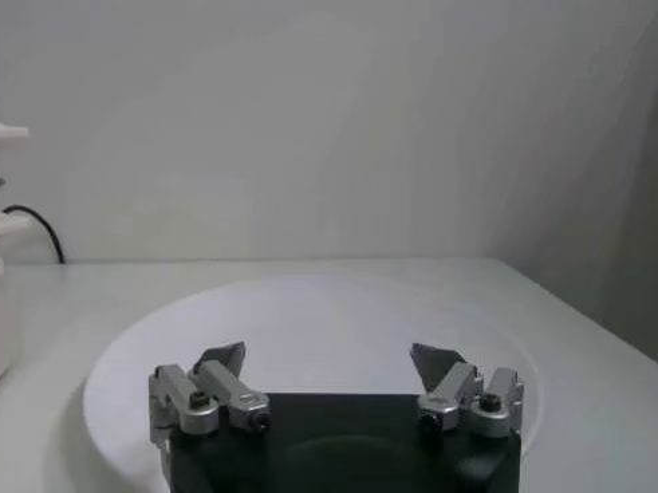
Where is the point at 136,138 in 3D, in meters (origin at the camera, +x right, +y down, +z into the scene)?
(-0.259, -0.145, 0.576)

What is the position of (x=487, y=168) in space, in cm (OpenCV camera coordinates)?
(21.8, -10.8, 61.7)

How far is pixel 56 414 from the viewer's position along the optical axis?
0.293 m

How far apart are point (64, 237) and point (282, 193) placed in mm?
316

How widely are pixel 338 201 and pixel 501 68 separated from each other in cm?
27.4

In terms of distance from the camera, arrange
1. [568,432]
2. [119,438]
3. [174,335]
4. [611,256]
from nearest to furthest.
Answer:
[119,438] < [568,432] < [174,335] < [611,256]

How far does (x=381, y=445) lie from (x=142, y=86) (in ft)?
1.859

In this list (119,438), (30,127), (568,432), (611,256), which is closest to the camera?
(119,438)

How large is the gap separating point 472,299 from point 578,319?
10.4cm

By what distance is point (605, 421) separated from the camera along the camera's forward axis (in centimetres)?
29.7

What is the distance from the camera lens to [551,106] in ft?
1.964

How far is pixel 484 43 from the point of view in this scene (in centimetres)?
57.1

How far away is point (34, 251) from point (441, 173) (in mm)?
588

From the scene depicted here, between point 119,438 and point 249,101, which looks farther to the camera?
point 249,101

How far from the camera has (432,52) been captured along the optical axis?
1.869 ft

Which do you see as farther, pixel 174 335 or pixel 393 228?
pixel 393 228

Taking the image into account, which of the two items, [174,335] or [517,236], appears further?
[517,236]

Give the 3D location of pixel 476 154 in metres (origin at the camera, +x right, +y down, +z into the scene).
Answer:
(0.201, -0.126, 0.611)

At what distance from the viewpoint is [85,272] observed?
0.579 m

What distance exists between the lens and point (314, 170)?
603 millimetres

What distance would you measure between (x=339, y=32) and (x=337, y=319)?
36.5 cm

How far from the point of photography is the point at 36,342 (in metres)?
0.391

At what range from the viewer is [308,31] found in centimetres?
55.5
